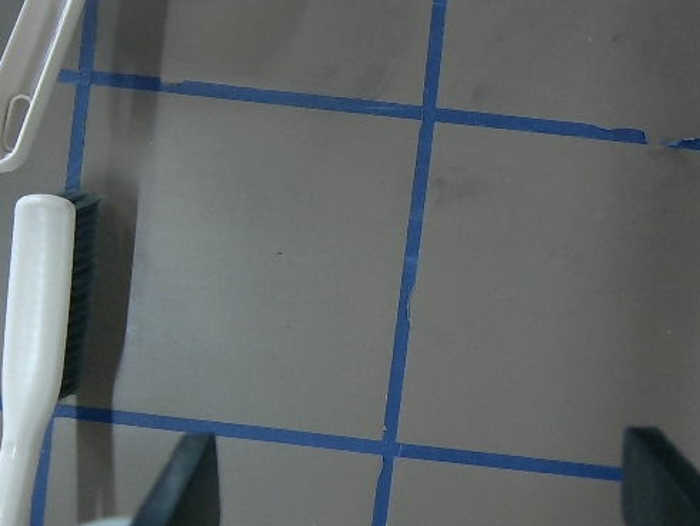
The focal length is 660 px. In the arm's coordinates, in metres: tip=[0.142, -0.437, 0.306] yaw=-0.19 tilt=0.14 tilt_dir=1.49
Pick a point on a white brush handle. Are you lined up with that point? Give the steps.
White brush handle: at (45, 217)
Where the gripper would land: (393, 304)
Gap right in the image ~ -0.223 m
Gap up in the image ~ 0.063 m
Image right, in the arm's axes = (cos(yaw), sin(yaw)) = (cos(-0.19), sin(-0.19)) = (0.982, -0.189)
Image up, in the arm's axes = (-sin(yaw), cos(yaw)) = (0.189, 0.982)
Move = gap right * image right + gap up * image up = -0.223 * (0.982, -0.189) + 0.063 * (0.189, 0.982) = (-0.207, 0.104) m
Target = tip + move = (0.142, -0.437) + (-0.207, 0.104) = (-0.065, -0.333) m
Length of the move = sqrt((-0.207)**2 + 0.104**2) = 0.232 m
Lined up (within 0.02 m)? 0.232 >= 0.02, so no
